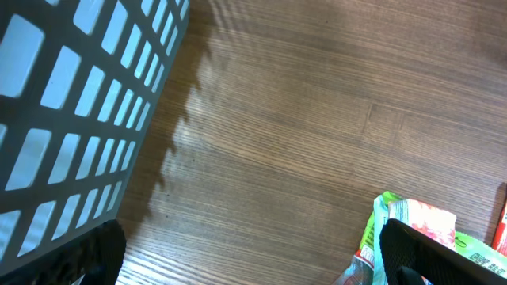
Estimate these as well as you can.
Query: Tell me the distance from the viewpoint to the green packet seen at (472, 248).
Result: 251 millimeters
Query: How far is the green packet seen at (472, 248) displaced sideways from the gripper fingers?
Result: 216 millimeters to the right
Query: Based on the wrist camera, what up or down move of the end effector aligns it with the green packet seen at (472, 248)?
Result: 132 millimeters down
